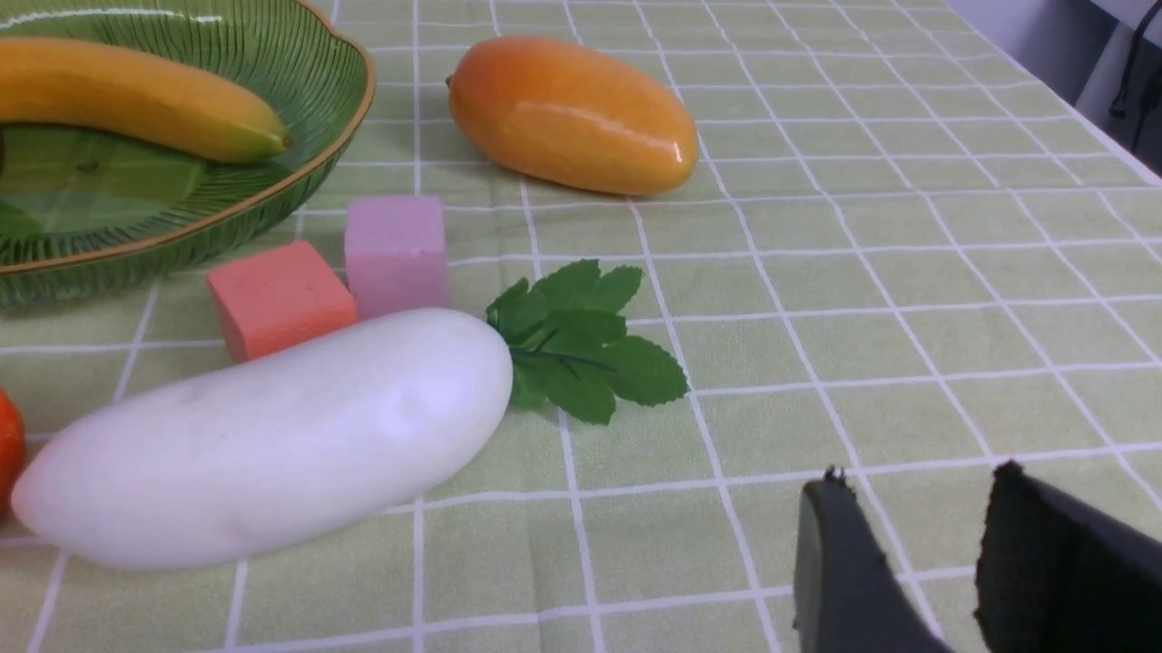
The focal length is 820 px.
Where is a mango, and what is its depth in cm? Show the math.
Position in the image: (572, 112)
Opposite edges: (450, 78), (698, 154)
Size in the image = sqrt((698 - 450)^2 + (154 - 78)^2) = 259 px
Actual size ≈ 11.8 cm
Depth = focal length * actual size / size in the image = 820 * 11.8 / 259 = 37.4 cm
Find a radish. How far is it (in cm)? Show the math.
Position in the image: (273, 435)
Opposite edges: (240, 365), (297, 543)
Size in the image = sqrt((297 - 240)^2 + (543 - 365)^2) = 187 px
Actual size ≈ 4.9 cm
Depth = focal length * actual size / size in the image = 820 * 4.9 / 187 = 21.5 cm
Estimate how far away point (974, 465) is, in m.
0.28
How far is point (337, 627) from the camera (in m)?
0.22
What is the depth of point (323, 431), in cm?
20.7
